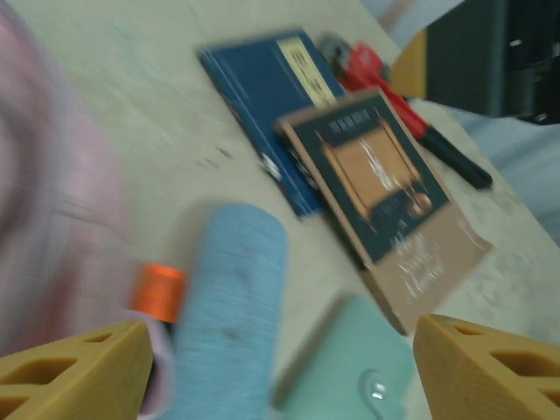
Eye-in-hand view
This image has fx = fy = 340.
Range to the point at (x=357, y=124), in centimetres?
33.1 cm, roughly.

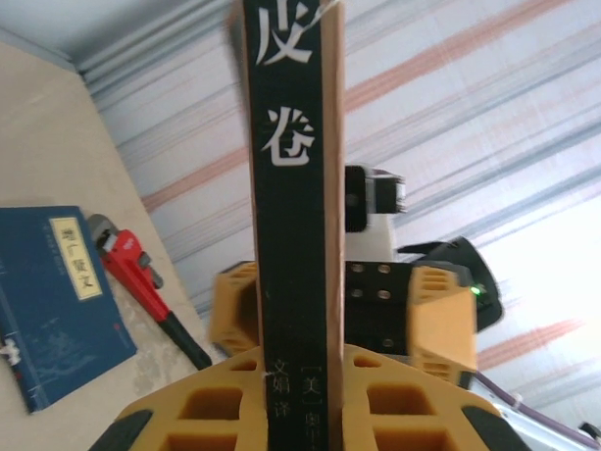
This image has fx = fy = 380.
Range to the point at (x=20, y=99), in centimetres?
46.7 cm, roughly.

